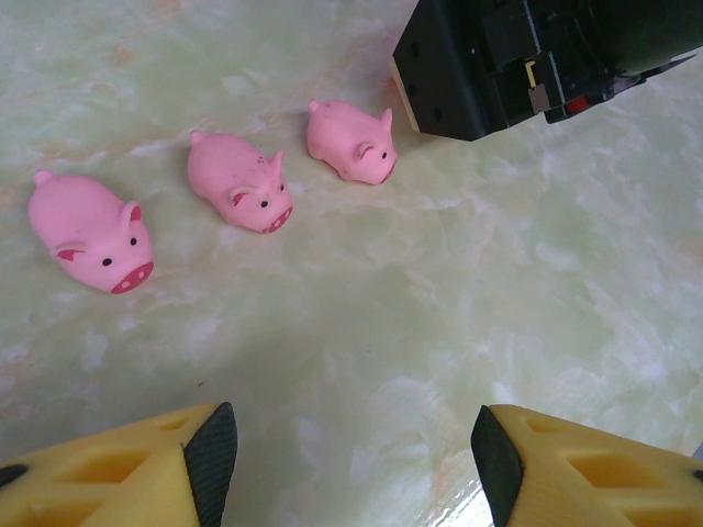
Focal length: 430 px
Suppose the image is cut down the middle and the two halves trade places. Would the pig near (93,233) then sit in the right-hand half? yes
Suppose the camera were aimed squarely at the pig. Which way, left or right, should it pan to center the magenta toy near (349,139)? right
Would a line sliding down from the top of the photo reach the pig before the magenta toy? no
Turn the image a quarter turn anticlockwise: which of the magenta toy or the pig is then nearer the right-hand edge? the pig
